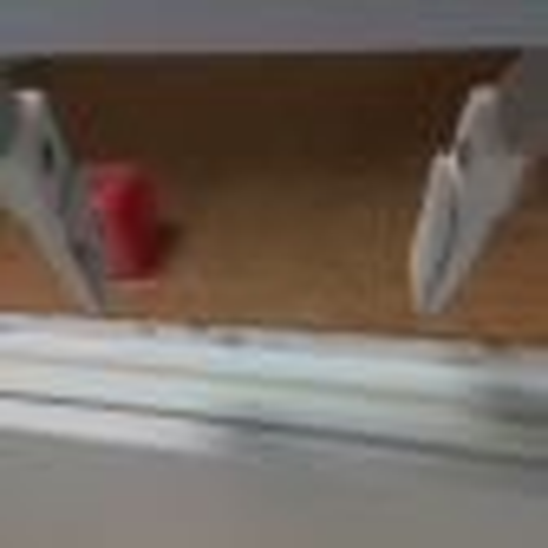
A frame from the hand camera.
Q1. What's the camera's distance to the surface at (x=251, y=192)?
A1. It's 32 cm away.

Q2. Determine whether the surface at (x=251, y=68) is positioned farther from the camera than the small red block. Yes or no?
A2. yes

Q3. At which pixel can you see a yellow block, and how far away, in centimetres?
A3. The camera can't see the yellow block from here.

